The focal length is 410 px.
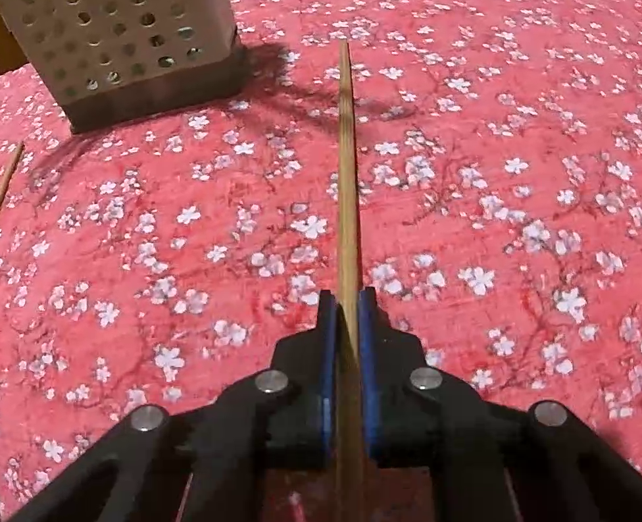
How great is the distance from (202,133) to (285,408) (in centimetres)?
16.5

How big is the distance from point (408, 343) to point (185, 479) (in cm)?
6.0

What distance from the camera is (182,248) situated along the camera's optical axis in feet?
0.529

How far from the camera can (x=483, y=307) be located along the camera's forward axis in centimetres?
12.9

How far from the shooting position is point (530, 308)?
0.125m

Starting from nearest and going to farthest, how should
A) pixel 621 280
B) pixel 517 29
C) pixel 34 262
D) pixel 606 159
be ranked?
pixel 621 280
pixel 606 159
pixel 34 262
pixel 517 29

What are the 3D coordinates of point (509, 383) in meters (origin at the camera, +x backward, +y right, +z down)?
(-0.114, 0.058, 0.040)

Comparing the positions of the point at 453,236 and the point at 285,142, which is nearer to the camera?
the point at 453,236

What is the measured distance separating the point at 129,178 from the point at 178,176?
0.100 ft

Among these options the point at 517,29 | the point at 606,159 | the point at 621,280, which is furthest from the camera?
the point at 517,29

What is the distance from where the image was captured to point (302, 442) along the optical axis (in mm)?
72

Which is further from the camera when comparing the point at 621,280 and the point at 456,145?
the point at 456,145

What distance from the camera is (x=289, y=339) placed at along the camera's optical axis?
9.9 cm

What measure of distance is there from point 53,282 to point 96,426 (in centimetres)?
7.6

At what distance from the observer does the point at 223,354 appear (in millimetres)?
135

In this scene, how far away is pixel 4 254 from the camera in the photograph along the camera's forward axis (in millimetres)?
178

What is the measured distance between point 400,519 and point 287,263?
3.83 inches

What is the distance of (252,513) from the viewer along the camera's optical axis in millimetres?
55

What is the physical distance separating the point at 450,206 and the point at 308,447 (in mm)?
112

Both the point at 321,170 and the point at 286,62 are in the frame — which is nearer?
the point at 321,170

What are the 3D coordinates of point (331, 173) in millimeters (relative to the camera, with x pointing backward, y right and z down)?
(-171, 4, -37)

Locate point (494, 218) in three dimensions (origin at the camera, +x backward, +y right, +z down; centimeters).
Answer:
(-14.6, 6.7, -1.5)

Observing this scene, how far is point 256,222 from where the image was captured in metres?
0.162
